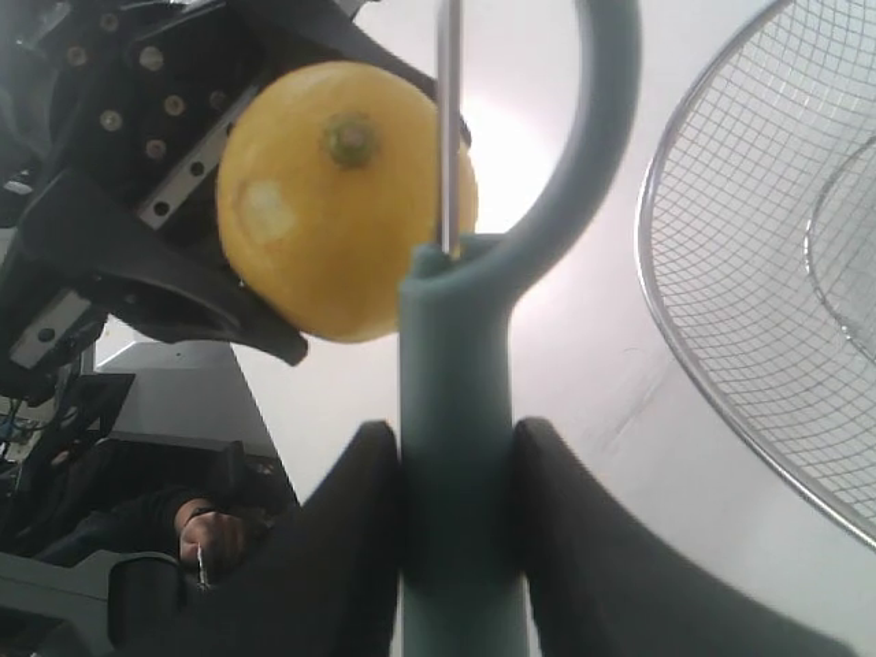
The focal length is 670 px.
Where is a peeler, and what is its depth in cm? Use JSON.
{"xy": [457, 370], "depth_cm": 9.9}
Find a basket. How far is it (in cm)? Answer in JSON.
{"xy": [767, 262], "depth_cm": 31.9}
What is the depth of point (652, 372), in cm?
35.7
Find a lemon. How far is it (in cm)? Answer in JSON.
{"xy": [322, 205], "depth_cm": 11.8}
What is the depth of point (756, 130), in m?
0.341
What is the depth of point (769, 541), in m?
0.280
